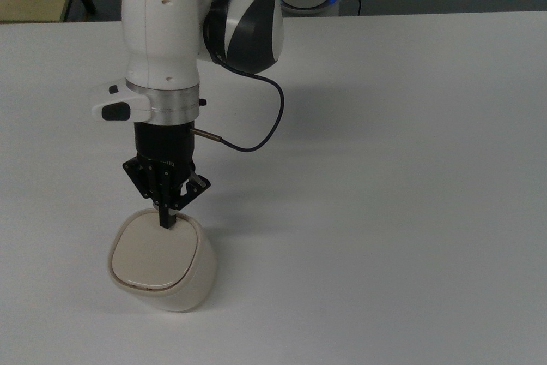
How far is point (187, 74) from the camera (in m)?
0.587
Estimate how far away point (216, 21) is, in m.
0.611
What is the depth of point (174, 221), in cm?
72.2
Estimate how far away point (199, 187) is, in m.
0.665
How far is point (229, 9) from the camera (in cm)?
61.0
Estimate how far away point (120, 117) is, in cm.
58.2
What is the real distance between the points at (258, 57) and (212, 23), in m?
0.069
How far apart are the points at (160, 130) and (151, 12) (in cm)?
14.6
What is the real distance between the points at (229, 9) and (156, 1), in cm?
10.6
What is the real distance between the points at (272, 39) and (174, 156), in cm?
19.8
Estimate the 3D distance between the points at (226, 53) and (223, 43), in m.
0.015
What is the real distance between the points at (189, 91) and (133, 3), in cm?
11.3
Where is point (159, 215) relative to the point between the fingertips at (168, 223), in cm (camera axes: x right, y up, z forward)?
-0.5, 1.4, -1.9
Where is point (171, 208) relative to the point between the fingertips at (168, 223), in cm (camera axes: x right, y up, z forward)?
1.5, 2.4, -2.7
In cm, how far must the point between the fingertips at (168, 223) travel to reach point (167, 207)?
4.4
